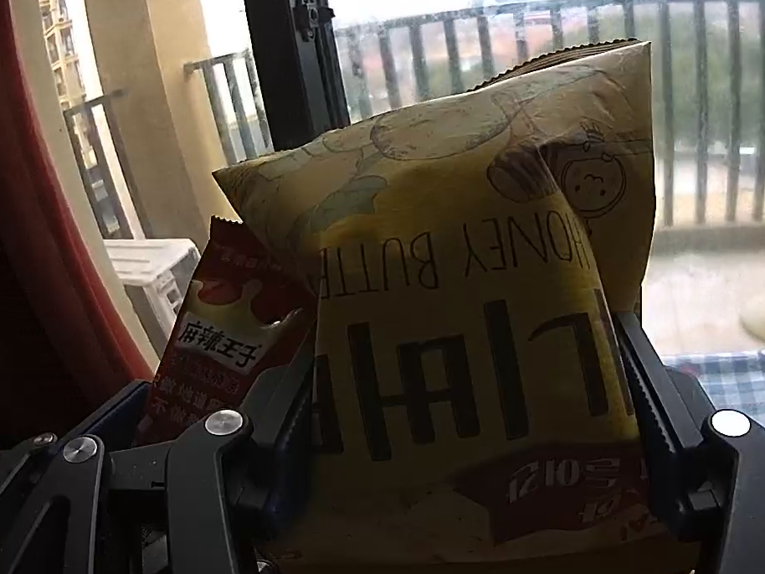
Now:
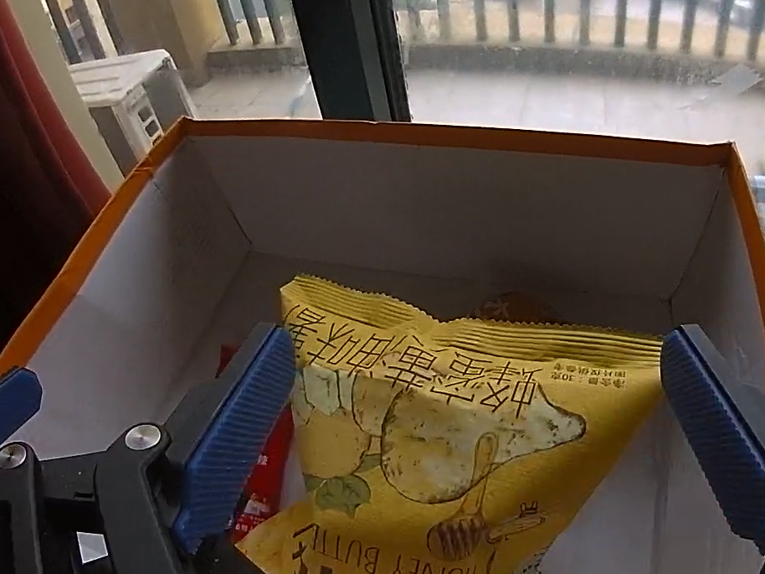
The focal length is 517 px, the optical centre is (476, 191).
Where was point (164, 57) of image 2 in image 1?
[189, 246]
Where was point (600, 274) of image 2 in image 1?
hidden
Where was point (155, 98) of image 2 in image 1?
[180, 281]
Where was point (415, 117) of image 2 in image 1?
hidden
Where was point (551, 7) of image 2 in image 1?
hidden
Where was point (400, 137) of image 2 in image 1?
hidden
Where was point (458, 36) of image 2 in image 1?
hidden
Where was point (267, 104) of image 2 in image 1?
hidden
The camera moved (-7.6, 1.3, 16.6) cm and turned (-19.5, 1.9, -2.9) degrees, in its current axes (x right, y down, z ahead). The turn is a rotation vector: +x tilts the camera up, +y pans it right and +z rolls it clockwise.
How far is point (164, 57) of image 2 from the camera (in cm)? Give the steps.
Match in image 1: (189, 246)
Lens distortion: too large to triangulate
Depth by eye ≈ 126.4 cm
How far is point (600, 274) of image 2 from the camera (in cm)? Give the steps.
Match in image 1: hidden, so can't triangulate
Depth by eye ≈ 27.0 cm
